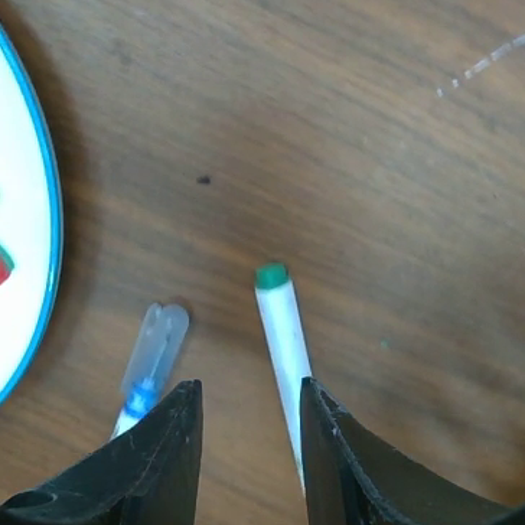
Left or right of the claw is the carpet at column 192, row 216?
I don't see any carpet in this image.
